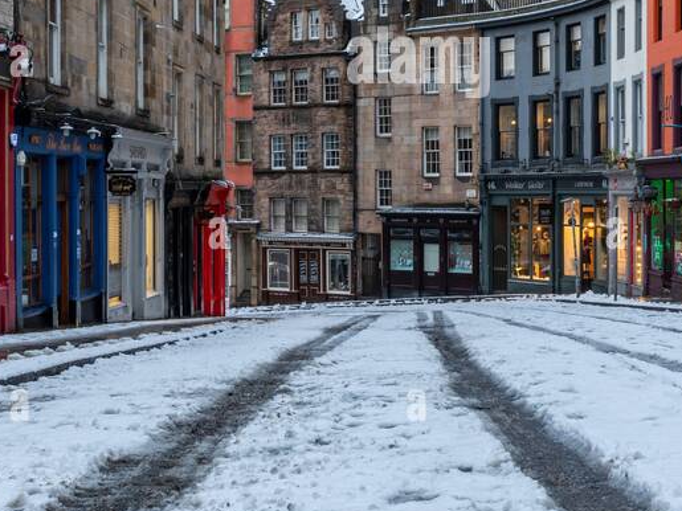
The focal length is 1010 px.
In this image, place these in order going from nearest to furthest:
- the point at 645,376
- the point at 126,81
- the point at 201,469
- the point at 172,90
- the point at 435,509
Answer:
the point at 435,509
the point at 201,469
the point at 645,376
the point at 126,81
the point at 172,90

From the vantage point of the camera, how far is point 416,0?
4516cm

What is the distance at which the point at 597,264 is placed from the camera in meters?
37.8

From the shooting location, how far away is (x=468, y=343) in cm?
1037

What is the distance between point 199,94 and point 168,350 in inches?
725

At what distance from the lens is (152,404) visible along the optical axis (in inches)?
240

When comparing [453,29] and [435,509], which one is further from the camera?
[453,29]

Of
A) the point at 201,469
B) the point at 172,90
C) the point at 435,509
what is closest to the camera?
the point at 435,509

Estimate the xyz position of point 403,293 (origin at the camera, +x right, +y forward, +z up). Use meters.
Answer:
(2.83, 45.29, -1.59)

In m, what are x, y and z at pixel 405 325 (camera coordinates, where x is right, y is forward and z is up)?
(0.99, 15.21, -1.00)

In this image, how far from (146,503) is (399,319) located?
14.0 metres

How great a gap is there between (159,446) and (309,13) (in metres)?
44.1

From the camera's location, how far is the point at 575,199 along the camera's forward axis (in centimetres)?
3886

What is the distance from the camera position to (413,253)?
148 feet

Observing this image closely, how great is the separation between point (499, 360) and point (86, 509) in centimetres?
497

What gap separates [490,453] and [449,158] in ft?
133

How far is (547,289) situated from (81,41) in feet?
86.0

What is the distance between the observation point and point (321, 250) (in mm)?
47133

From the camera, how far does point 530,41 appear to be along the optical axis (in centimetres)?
4052

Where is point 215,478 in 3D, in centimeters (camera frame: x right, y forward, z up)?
(-48, 417, -86)

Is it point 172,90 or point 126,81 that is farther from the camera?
point 172,90

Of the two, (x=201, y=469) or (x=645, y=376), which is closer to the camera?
(x=201, y=469)

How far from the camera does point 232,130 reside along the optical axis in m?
49.2
